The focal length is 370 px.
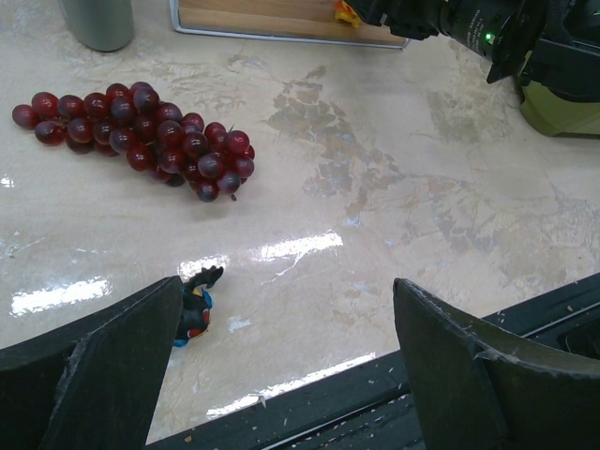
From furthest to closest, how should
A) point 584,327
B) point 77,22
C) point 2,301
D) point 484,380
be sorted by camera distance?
point 584,327, point 77,22, point 2,301, point 484,380

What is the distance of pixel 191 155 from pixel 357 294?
0.682 feet

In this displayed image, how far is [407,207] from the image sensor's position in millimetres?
424

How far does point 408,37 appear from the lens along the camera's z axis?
37.4 centimetres

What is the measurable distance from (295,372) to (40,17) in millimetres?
414

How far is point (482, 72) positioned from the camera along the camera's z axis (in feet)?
1.778

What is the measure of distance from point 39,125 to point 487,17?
0.373 metres

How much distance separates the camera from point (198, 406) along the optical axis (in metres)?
0.297

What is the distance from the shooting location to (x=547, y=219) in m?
0.496

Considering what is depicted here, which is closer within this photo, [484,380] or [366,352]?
[484,380]

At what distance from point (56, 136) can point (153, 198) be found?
9.3 cm

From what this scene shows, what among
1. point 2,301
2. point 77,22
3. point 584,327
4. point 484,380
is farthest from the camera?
point 584,327

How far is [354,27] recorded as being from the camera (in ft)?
1.509

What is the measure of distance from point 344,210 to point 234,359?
7.32 inches

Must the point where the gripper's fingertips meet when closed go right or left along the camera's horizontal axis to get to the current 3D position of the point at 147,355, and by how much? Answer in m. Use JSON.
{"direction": "left", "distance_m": 0.042}

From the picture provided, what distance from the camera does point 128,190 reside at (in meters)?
0.328

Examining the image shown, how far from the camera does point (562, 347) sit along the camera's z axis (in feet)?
1.420

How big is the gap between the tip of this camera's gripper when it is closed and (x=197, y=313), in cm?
14.1

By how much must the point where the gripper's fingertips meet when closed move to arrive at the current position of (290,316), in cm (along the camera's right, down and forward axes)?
(-0.7, 5.9, 19.5)

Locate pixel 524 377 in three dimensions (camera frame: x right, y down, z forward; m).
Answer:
(0.038, 0.026, 0.063)

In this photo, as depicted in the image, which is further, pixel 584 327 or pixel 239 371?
pixel 584 327

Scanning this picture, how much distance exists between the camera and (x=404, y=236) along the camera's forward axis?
0.411m

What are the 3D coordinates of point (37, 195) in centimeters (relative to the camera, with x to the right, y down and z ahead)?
(-22.5, -2.7, 30.3)

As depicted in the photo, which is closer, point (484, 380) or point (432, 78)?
point (484, 380)

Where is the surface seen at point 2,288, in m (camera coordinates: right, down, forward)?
(-0.233, 0.046, 0.277)

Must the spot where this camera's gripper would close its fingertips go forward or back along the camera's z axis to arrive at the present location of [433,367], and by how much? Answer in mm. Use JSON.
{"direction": "back", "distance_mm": 44}

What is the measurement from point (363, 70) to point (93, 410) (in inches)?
18.35
